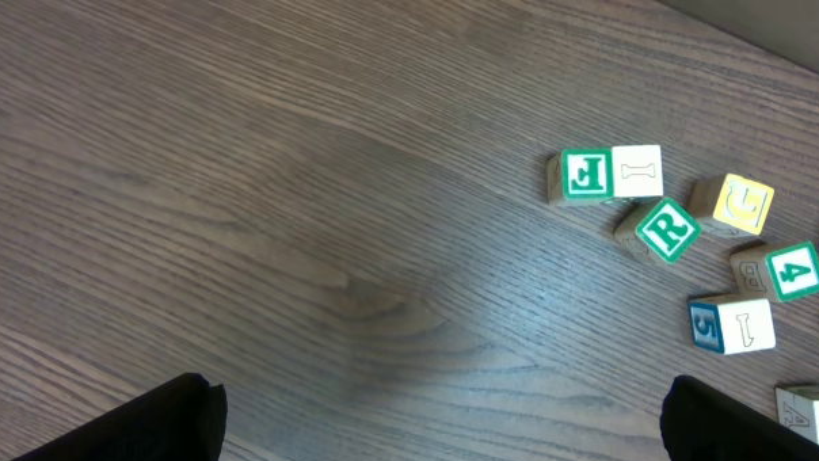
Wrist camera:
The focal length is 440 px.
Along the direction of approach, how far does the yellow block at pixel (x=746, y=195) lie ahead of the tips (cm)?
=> 17.2 cm
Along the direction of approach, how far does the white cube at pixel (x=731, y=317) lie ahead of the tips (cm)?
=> 13.8 cm
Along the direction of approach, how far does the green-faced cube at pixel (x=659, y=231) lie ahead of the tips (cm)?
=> 16.2 cm
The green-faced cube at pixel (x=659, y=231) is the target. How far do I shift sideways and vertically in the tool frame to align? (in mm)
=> Right by 136 mm, down by 33 mm
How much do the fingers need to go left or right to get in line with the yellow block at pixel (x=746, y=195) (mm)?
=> Right by 187 mm
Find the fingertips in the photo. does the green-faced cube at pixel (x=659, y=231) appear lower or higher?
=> Higher
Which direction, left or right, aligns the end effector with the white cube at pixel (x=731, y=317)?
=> Right
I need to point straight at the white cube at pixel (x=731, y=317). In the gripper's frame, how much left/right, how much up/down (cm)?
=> Right by 17.7 cm, down by 7.7 cm
